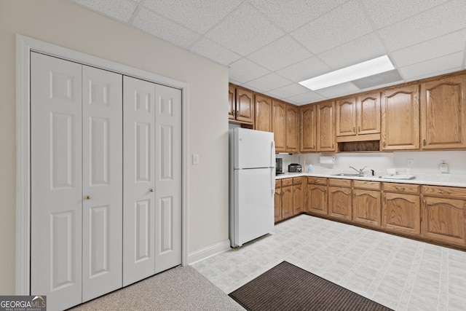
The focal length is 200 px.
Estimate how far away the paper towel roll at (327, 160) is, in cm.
459.2
